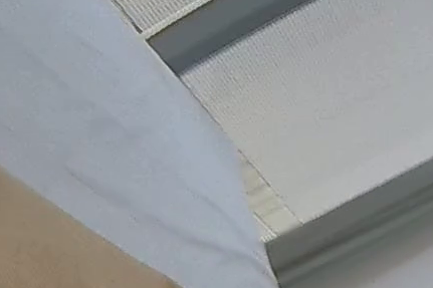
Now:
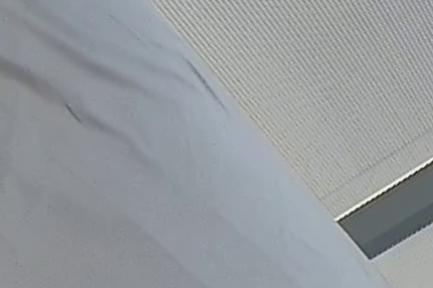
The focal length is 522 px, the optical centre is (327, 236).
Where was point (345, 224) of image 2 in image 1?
[153, 38]
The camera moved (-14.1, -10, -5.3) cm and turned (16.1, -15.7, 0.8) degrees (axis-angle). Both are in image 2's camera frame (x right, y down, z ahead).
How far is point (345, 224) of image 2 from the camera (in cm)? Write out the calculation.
Match in image 1: (153, 38)
Lens distortion: too large to triangulate
Depth ≈ 161.0 cm
